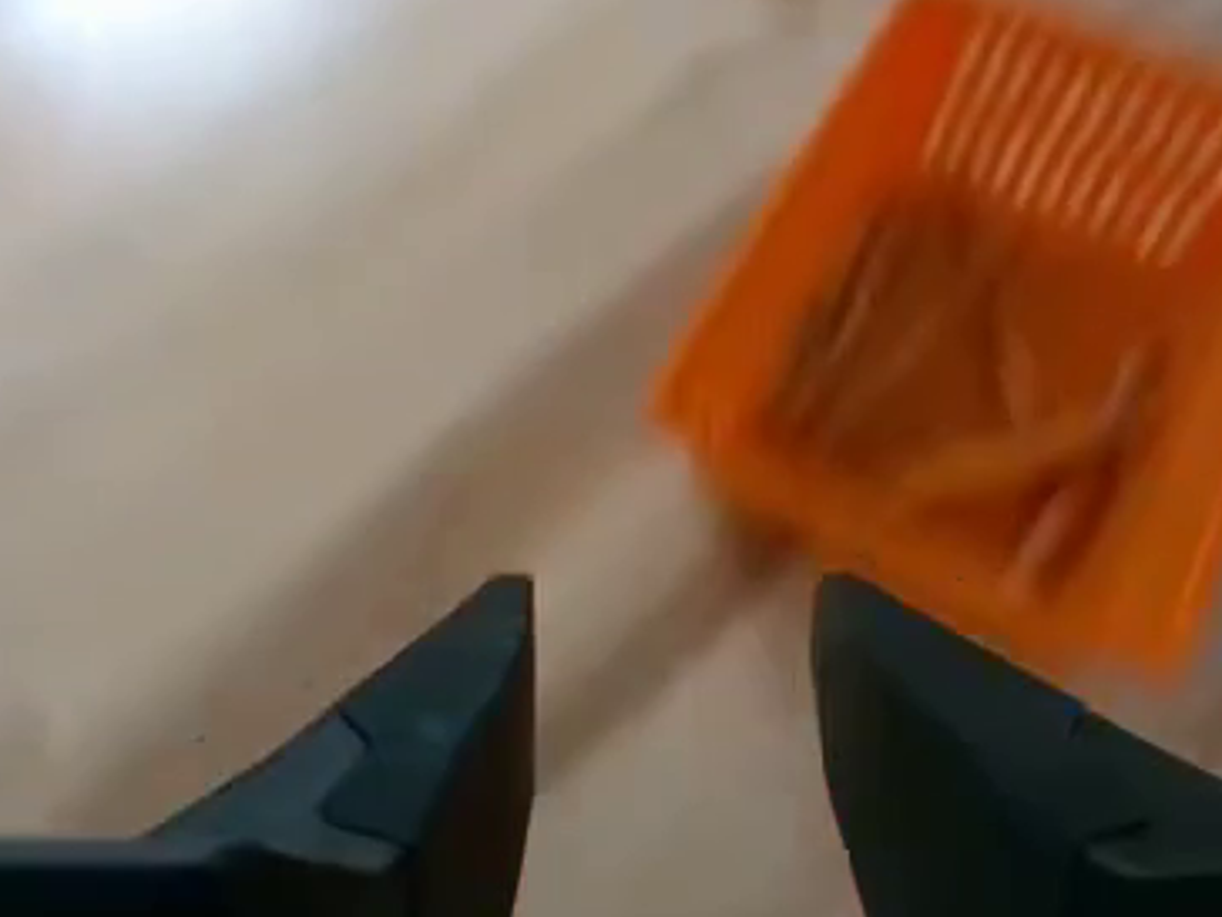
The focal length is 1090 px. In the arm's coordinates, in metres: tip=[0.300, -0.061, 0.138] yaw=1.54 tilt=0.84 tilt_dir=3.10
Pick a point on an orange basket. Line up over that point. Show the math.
Orange basket: pixel (1092, 152)
Spot straight below the gripper: (635, 845)
Offset right in the picture: about 0.122 m
Offset up in the picture: about 0.165 m
Picture right, in the arm's axes = (cos(yaw), sin(yaw)) = (cos(1.54), sin(1.54)) = (0.031, 1.000)
Picture up, in the arm's axes = (-sin(yaw), cos(yaw)) = (-1.000, 0.031)
Move = offset right * picture right + offset up * picture up = 0.122 * (0.031, 1.000) + 0.165 * (-1.000, 0.031) = (-0.161, 0.127) m
New position = tip + move = (0.300, -0.061) + (-0.161, 0.127) = (0.139, 0.066) m
Distance to move = sqrt((-0.161)^2 + 0.127^2) = 0.205 m
Lined up already (within 0.02 m)? 0.205 >= 0.02, so no
